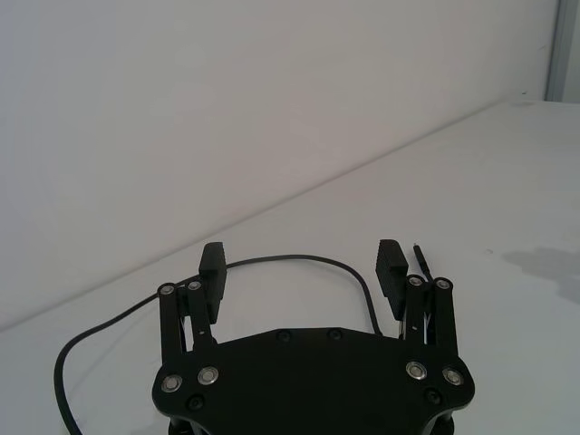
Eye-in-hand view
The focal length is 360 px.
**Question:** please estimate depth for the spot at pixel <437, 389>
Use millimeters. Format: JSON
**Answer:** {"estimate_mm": 96}

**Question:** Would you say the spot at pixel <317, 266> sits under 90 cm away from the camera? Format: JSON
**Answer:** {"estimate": true}

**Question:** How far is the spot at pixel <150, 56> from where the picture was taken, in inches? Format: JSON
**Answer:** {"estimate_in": 15.8}

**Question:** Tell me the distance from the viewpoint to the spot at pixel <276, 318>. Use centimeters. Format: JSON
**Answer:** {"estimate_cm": 35.7}

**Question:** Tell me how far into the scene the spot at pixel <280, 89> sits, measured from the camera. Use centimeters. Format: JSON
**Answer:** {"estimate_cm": 50.2}

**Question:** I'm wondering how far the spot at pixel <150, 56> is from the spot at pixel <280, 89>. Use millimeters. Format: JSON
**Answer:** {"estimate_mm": 176}

